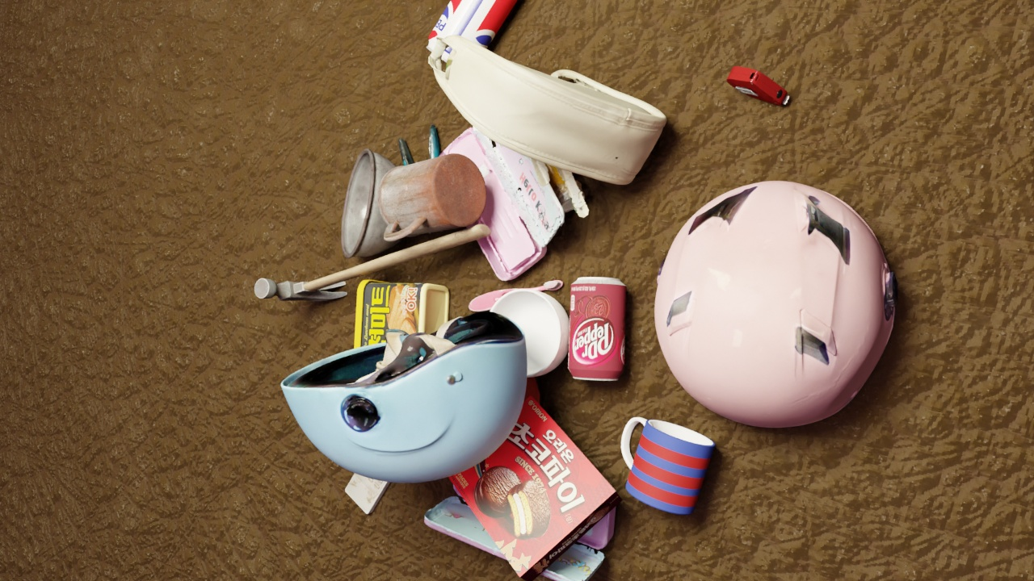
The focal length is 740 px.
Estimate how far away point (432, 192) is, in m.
0.843
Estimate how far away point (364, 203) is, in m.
0.948
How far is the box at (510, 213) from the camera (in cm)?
91.4
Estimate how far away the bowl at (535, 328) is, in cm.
88.5
